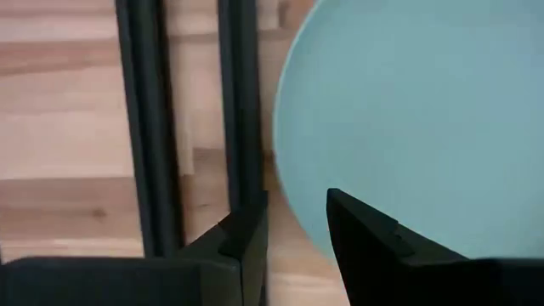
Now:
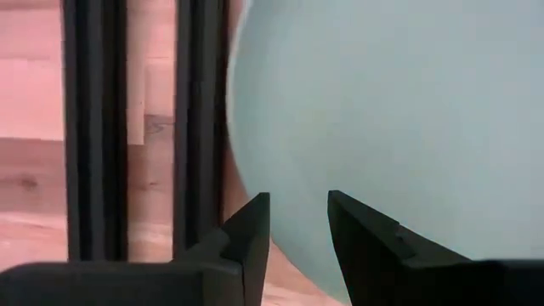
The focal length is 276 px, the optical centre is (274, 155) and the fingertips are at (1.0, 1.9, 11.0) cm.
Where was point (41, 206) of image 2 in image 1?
[112, 232]
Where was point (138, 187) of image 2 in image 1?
[192, 209]
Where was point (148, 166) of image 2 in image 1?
[199, 191]
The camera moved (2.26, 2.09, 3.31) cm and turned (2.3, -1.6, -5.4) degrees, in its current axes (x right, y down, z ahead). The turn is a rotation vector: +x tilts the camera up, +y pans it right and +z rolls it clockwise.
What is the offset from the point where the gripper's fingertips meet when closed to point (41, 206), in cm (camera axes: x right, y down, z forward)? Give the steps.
In image 1: (112, 232)
Lens distortion: small
Without the rotation = (112, 232) rotated by (-2.3, 1.6, 5.4) degrees = (114, 227)
Parallax in x = 114 - 41 = 73 px
Pixels from centre = 114 - 274 = -160 px
Depth = (focal length * move right - pixels from centre * move ahead) / parallax = (276 * 2.26 - (-160) * 3.31) / 73 = (623.76 - (-529.6)) / 73 = 1153.36 / 73 = 15.8 cm
Right of the camera ~ -13.5 cm
Down from the camera ~ 2.9 cm
From the fingertips = (right, down, depth) - fingertips = (-13.5, 2.9, 15.8) - (1.0, 1.9, 11.0) = (-14.5, 1.0, 4.8) cm
Would the fingertips close on that exact spot? no
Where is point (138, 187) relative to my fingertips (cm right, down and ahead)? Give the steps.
In image 1: (192, 209)
Lens distortion: small
Without the rotation = (192, 209) rotated by (-2.3, 1.6, 5.4) degrees = (194, 212)
Parallax in x = 194 - 138 = 56 px
Pixels from centre = 194 - 274 = -80 px
Depth = (focal length * move right - pixels from centre * move ahead) / parallax = (276 * 2.26 - (-80) * 3.31) / 56 = (623.76 - (-264.8)) / 56 = 888.56 / 56 = 15.9 cm
Right of the camera = (x - centre x) * depth / focal length = (138 - 274) * 15.9 / 276 = -7.8 cm
Down from the camera = (y - centre y) * depth / focal length = (187 - 155) * 15.9 / 276 = 1.8 cm
From the fingertips = (right, down, depth) - fingertips = (-7.8, 1.8, 15.9) - (1.0, 1.9, 11.0) = (-8.8, -0.1, 4.9) cm
Would the fingertips close on that exact spot? no
